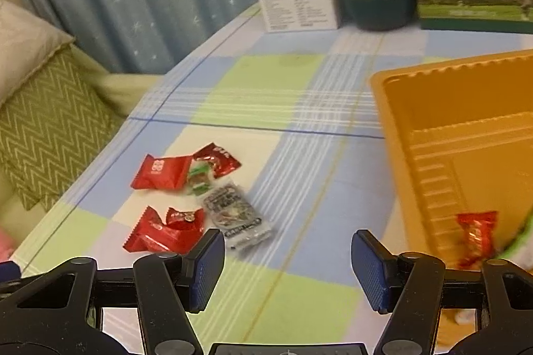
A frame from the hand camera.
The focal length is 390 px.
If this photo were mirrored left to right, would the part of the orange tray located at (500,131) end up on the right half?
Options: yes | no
no
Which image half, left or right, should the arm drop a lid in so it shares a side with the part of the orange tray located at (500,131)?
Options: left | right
right
